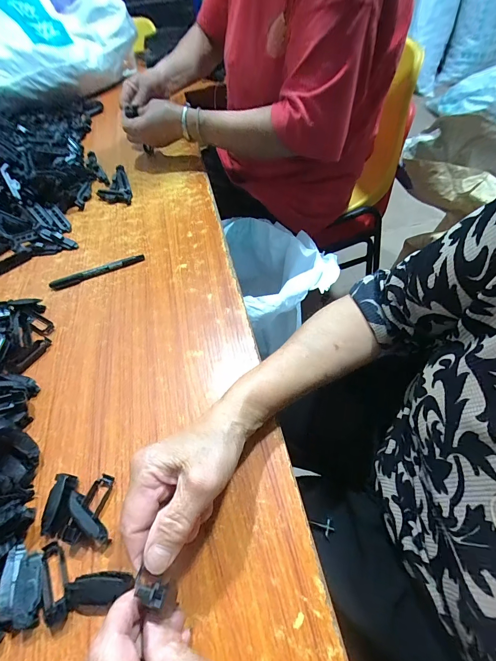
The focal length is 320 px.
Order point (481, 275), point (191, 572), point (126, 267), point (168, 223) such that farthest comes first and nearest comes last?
point (168, 223), point (126, 267), point (191, 572), point (481, 275)

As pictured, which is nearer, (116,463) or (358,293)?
(116,463)

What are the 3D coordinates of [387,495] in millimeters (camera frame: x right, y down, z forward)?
(134, 158, 309)

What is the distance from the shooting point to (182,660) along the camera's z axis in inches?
7.63

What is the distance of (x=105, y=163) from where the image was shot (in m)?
0.67

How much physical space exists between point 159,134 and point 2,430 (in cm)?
56.5

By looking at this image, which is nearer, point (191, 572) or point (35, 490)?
point (191, 572)

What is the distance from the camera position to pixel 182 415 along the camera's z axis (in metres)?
0.34

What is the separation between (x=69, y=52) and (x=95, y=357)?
0.91 meters

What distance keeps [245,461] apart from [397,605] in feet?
0.61

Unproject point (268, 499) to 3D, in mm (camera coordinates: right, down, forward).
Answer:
(18, 147, 281)

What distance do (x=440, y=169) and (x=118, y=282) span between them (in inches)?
29.33

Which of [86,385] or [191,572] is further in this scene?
[86,385]

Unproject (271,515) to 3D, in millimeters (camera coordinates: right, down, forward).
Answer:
(20, 157, 273)

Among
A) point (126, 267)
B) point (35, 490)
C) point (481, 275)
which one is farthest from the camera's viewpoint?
point (126, 267)

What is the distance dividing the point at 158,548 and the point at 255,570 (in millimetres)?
88

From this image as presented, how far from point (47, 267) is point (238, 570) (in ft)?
1.60

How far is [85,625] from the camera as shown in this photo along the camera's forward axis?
0.24 meters

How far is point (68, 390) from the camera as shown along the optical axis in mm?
366

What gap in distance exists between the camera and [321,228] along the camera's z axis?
81.3 centimetres

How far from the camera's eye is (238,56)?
61.2 centimetres

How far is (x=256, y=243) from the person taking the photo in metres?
0.73

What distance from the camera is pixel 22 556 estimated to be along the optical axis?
0.26 meters
